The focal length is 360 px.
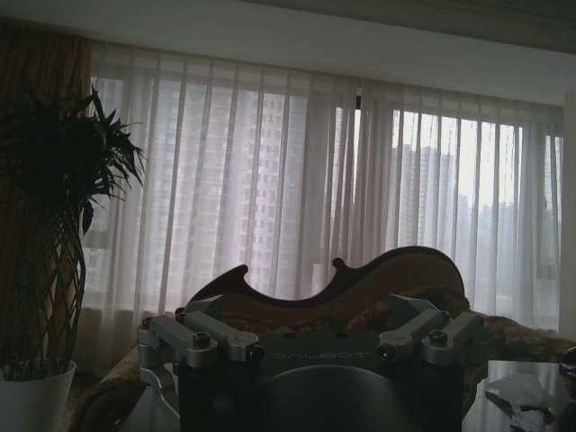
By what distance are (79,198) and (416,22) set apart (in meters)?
1.983

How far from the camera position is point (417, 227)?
2.809m

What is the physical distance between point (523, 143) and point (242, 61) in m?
2.409

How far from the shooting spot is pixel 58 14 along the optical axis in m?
2.060

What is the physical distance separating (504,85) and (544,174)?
98.0 centimetres

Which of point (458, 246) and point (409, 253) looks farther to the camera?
point (458, 246)

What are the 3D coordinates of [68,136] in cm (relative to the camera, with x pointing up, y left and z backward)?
(38.7, 102.3, -162.8)

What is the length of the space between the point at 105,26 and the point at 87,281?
1666 mm

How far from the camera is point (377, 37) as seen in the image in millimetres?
2008

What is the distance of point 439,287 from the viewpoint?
188.2 cm

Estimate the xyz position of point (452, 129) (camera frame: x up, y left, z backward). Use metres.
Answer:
(0.745, -1.331, -2.896)

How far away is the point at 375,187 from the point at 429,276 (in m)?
0.939

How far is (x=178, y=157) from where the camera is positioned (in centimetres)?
255.2

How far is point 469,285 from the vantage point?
2798 millimetres

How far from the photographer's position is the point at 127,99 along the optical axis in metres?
2.533

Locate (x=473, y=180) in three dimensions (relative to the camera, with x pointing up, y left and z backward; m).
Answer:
(0.324, -1.506, -2.891)

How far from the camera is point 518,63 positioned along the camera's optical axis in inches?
84.97

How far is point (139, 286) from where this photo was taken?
2.466 m

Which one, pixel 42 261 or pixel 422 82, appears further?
pixel 422 82

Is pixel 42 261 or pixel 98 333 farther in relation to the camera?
pixel 98 333

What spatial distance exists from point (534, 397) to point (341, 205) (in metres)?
2.154
